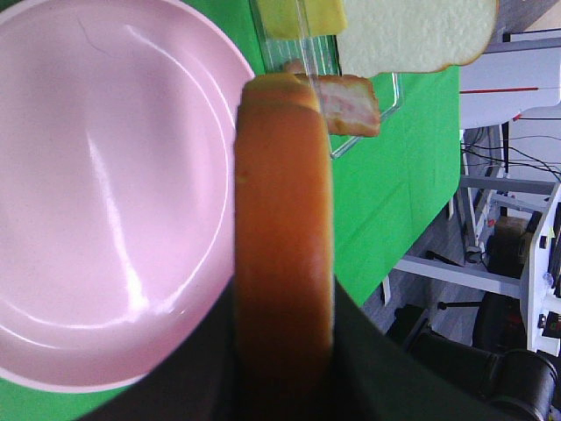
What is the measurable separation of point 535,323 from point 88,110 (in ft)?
6.497

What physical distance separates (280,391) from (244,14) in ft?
0.949

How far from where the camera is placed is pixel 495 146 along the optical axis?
3.223 m

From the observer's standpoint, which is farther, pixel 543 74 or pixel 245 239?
pixel 543 74

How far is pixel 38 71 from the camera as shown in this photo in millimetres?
205

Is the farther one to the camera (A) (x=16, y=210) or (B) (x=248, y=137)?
(A) (x=16, y=210)

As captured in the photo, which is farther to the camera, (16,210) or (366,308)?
(366,308)

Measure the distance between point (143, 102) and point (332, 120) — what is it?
0.133m

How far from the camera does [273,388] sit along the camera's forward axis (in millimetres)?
76

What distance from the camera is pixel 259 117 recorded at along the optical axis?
3.01 inches

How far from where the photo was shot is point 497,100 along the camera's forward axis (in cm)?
160.7

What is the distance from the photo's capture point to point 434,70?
36.6 cm

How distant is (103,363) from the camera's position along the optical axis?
0.766 feet

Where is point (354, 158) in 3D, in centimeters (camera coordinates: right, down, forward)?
(8.0, -3.5, 45.7)

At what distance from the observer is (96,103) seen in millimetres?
232

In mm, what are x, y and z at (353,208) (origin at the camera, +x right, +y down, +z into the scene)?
(81, 18, 469)

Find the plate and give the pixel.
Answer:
[105,192]

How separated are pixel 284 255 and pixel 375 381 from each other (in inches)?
0.96
